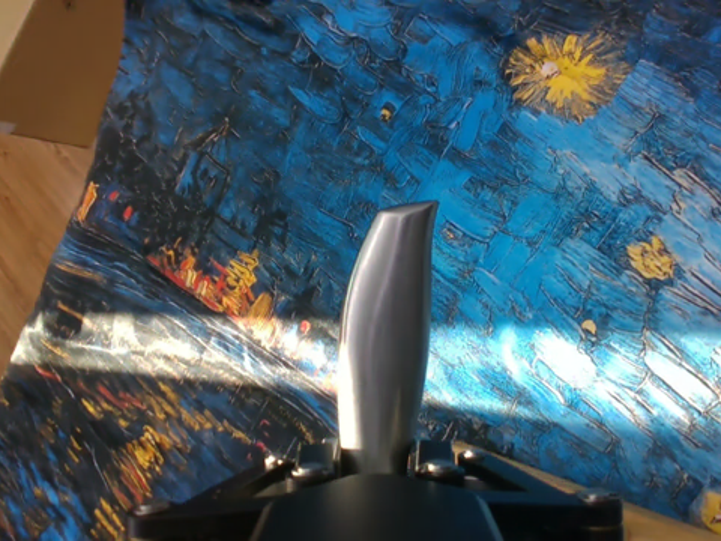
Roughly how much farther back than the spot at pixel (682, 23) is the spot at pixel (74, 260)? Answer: around 24.7 cm
